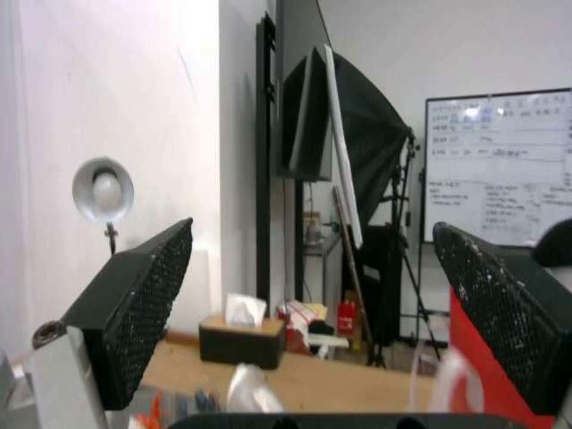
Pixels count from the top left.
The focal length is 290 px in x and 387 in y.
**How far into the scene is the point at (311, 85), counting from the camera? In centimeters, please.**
It's roughly 113cm from the lens.

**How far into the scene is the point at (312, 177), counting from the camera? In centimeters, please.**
It's roughly 119cm from the lens.

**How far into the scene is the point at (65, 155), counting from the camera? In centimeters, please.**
It's roughly 107cm from the lens.

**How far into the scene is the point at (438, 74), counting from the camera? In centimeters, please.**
It's roughly 237cm from the lens.

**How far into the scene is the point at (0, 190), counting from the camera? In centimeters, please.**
It's roughly 107cm from the lens.

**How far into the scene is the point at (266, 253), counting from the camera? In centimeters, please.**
It's roughly 103cm from the lens.

